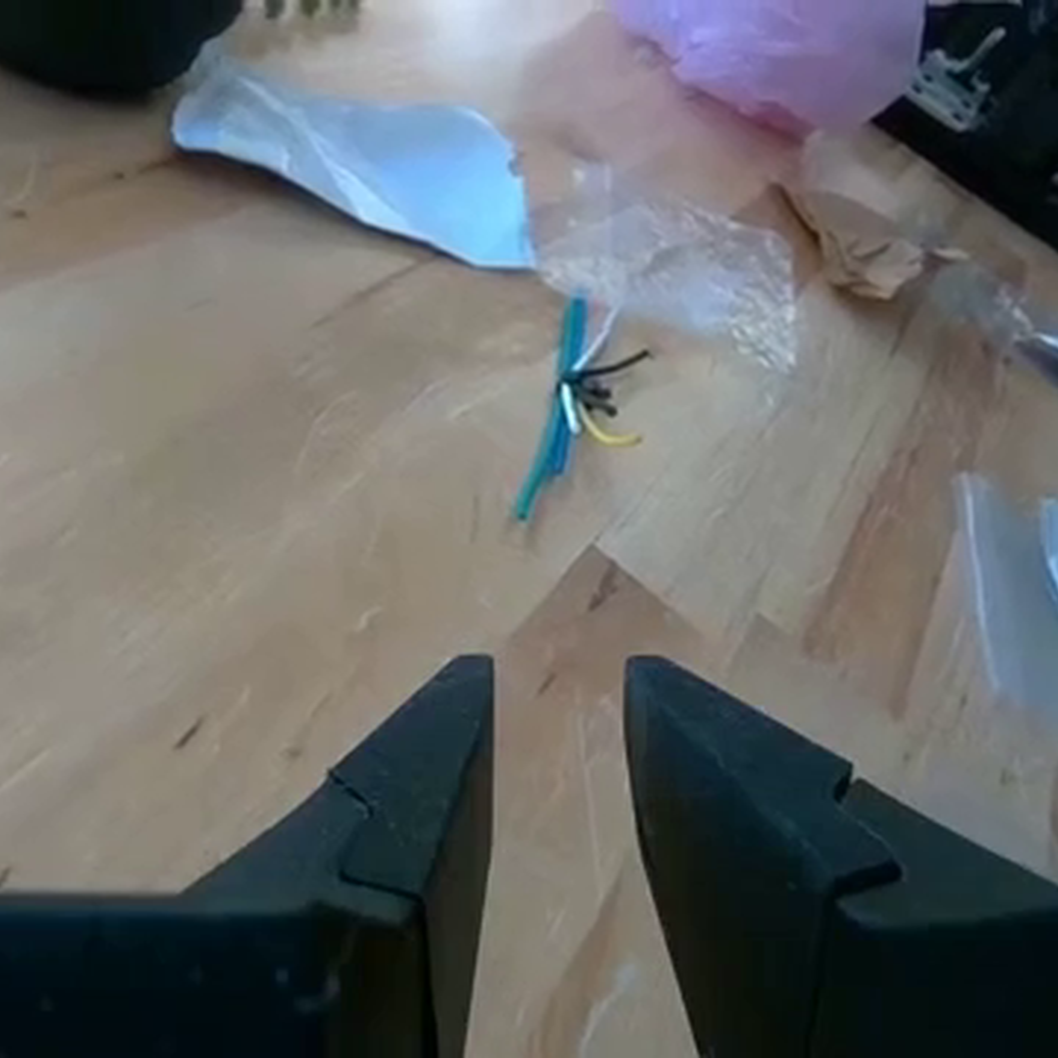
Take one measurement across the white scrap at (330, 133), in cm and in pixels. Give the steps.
True span ~ 10.8 cm
Edge pixels: (193, 82), (523, 206)
Apparent span = sqrt((523 - 193)**2 + (206 - 82)**2) = 353 px
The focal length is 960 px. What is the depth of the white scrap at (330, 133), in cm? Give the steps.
Distance = focal length * true span / apparent span = 960 * 10.8 / 353 = 29.4 cm
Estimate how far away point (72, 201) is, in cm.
23.7
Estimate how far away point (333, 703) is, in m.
0.175
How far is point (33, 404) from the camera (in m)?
0.191
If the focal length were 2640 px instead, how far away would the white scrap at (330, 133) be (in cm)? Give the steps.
Distance = focal length * true span / apparent span = 2640 * 10.8 / 353 = 80.8 cm
